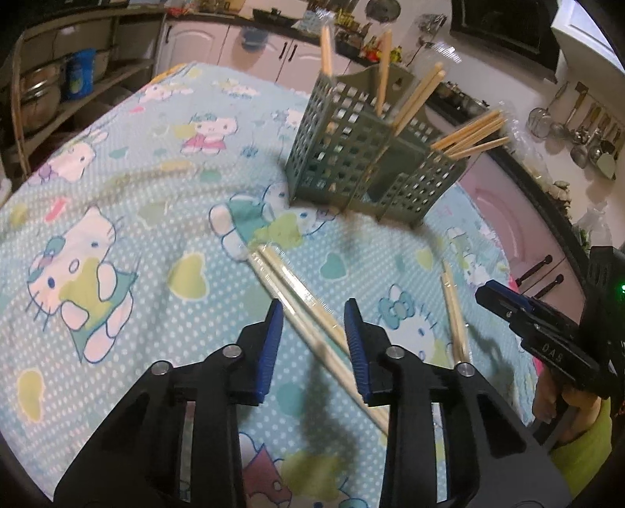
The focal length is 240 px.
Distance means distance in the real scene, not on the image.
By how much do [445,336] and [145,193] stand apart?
304 millimetres

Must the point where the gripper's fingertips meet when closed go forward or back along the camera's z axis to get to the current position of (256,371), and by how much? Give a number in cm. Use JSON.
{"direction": "back", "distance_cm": 6.2}

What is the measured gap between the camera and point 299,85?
133.0cm

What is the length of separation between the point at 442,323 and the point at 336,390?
13.7cm

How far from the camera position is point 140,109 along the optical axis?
0.238 meters

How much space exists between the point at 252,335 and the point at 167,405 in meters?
0.044

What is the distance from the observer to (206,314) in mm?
134

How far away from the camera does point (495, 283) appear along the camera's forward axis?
0.181m

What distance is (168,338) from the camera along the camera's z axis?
0.114 metres

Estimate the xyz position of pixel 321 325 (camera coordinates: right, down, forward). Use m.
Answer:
(0.007, 0.052, 0.160)

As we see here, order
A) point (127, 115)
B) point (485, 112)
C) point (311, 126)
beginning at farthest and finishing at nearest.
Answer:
point (485, 112)
point (127, 115)
point (311, 126)

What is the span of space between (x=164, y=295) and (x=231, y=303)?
0.146 ft

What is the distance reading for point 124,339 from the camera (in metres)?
0.099

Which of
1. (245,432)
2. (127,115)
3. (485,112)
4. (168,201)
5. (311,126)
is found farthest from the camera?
(485,112)

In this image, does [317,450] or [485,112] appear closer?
[317,450]

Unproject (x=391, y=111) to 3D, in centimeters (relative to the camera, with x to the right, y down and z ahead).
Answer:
(9.2, -15.8, 23.5)

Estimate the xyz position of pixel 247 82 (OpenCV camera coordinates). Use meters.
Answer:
(-0.147, -0.381, 0.439)

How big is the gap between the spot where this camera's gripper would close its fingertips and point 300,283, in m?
0.047

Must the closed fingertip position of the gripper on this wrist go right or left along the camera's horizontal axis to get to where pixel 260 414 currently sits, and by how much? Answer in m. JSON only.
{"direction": "left", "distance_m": 0.028}

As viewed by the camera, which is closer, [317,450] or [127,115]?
[317,450]

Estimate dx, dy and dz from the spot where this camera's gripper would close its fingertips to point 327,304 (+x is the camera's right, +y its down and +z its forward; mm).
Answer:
(11, 5, 43)

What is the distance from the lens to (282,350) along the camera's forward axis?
0.459ft

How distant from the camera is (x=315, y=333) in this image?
15.2 cm

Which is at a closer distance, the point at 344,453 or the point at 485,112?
the point at 344,453

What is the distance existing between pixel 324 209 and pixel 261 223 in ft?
0.239

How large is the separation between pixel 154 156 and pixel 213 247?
0.132 meters

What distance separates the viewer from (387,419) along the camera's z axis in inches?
5.08
